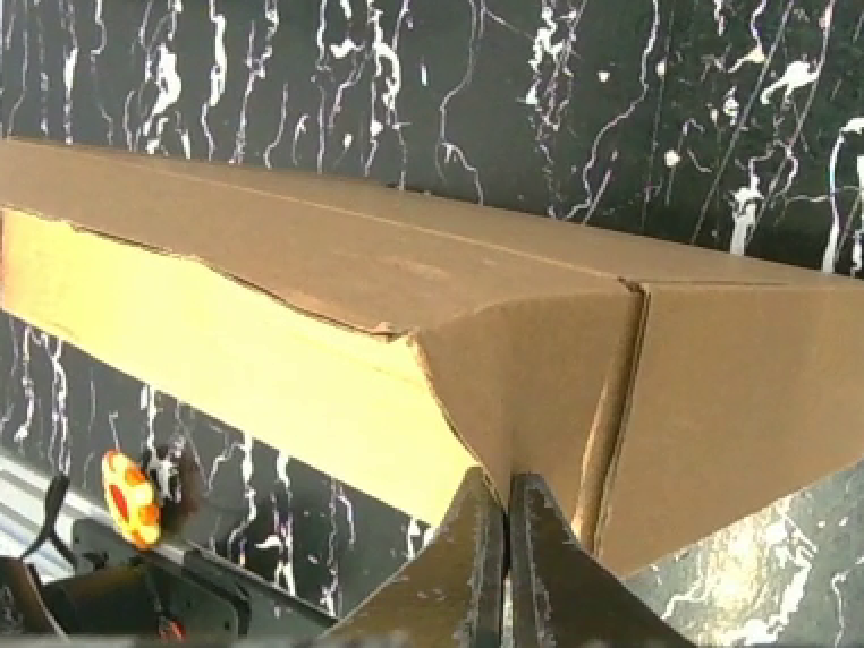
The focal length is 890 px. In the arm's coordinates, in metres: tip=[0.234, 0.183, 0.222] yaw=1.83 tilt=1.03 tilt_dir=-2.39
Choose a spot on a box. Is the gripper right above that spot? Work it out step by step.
Box: pixel (490, 345)
Where the gripper would land: (669, 457)
Gap right in the picture ≈ 0.006 m, ignoring height (the point only appears left of the landing spot because of the viewpoint)
Gap up in the picture ≈ 0.023 m
Picture right, in the arm's axes = (cos(yaw), sin(yaw)) = (cos(1.83), sin(1.83)) = (-0.256, 0.967)
Picture up, in the arm's axes = (-sin(yaw), cos(yaw)) = (-0.967, -0.256)
Move = gap right × picture right + gap up × picture up = 0.006 × (-0.256, 0.967) + 0.023 × (-0.967, -0.256) = (-0.024, 0.000) m
Goal = tip + move = (0.234, 0.183) + (-0.024, 0.000) = (0.210, 0.183) m
Distance to move = √((-0.024)² + 0.000²) = 0.024 m
Lined up (within 0.02 m)? 0.024 ≥ 0.02, so no
